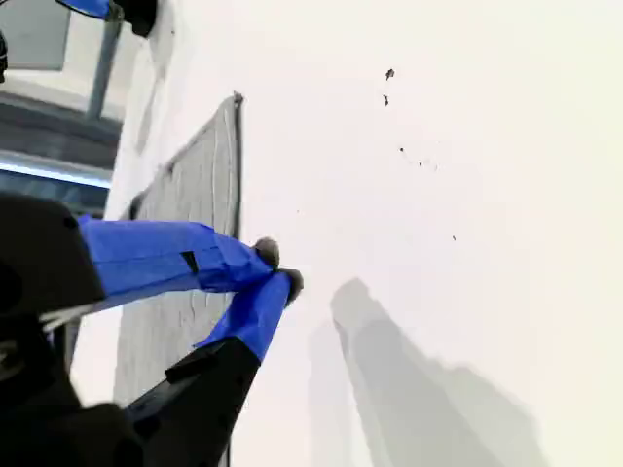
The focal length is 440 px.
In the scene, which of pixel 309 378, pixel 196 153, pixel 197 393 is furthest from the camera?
pixel 196 153

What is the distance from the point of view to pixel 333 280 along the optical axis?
0.157 meters

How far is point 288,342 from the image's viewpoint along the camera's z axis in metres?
0.175

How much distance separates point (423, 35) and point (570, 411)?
109mm

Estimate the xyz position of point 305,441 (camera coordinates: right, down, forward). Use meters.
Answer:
(-0.004, 0.074, 0.156)

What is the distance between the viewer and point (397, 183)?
0.137 meters

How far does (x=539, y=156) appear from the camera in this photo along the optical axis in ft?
0.325

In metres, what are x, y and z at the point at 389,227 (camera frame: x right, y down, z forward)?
(0.023, -0.002, 0.137)

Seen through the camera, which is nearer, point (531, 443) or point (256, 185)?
point (531, 443)

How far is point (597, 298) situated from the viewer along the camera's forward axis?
0.279ft

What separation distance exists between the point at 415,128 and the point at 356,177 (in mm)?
29

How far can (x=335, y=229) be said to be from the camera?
160mm

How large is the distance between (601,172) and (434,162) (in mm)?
44

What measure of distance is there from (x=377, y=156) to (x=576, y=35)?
0.065 m

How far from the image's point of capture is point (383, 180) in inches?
5.61

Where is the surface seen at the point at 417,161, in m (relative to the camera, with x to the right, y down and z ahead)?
(0.030, -0.021, 0.131)

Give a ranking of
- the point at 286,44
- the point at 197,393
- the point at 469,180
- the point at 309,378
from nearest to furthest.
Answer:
the point at 197,393
the point at 469,180
the point at 309,378
the point at 286,44

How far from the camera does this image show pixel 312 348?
0.161m

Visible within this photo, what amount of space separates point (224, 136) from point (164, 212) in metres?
0.133

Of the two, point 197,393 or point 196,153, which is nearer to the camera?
point 197,393

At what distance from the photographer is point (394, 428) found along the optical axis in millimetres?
123

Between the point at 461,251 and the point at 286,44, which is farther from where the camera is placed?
the point at 286,44

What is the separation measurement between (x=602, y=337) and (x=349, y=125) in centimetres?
10.7
